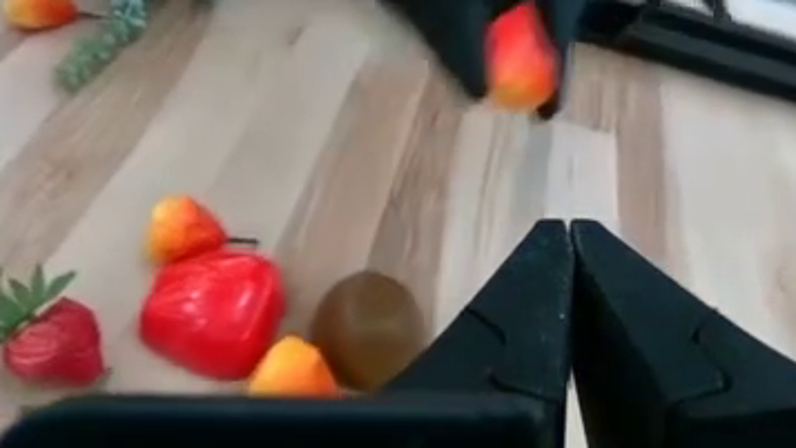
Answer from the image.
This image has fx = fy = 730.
What width must the gripper clear to close on the large red fruit at x=215, y=308?
A) 8.2 centimetres
B) 3.5 centimetres
C) 5.4 centimetres
Answer: C
